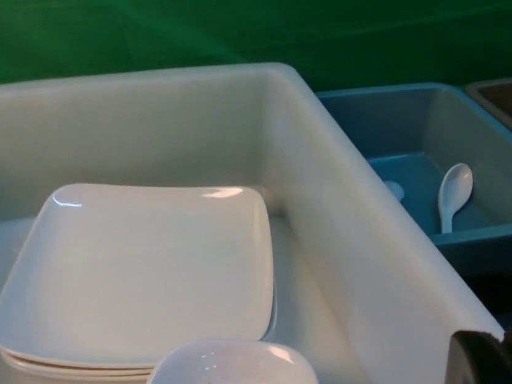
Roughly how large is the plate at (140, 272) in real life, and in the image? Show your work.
Physical size ≈ 24.4 cm
Edges: (6, 280), (273, 285)
Size in pixels = √((273 − 6)² + (285 − 280)²) = 267 px
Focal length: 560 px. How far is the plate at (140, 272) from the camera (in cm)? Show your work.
Depth = focal length × physical size / size in pixels = 560 × 24.4 / 267 = 51.2 cm
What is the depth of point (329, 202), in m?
0.511
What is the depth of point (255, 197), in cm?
61.5
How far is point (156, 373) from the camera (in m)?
0.411
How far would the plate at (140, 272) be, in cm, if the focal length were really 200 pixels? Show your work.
Depth = focal length × physical size / size in pixels = 200 × 24.4 / 267 = 18.3 cm
